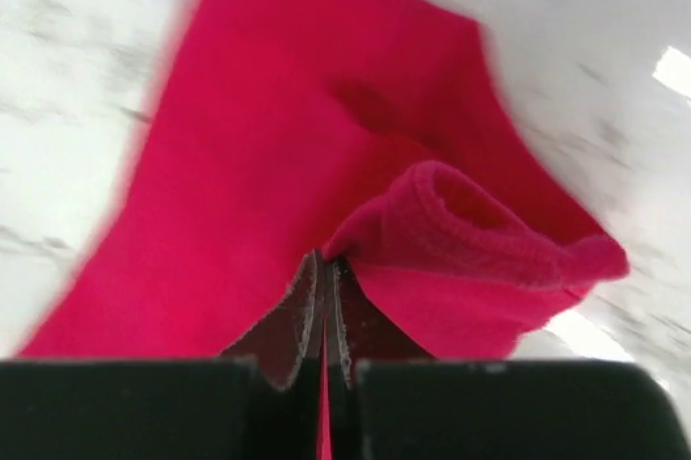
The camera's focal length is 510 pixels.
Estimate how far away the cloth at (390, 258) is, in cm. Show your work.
Actual size ≈ 17.9 cm
Edge pixels: (146, 138), (531, 328)
Size in pixels = √((531 − 146)² + (328 − 138)²) = 429 px
Depth = focal length × actual size / size in pixels = 510 × 17.9 / 429 = 21.3 cm
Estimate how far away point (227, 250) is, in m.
0.221
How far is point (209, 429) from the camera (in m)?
0.031
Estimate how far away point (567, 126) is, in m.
0.188
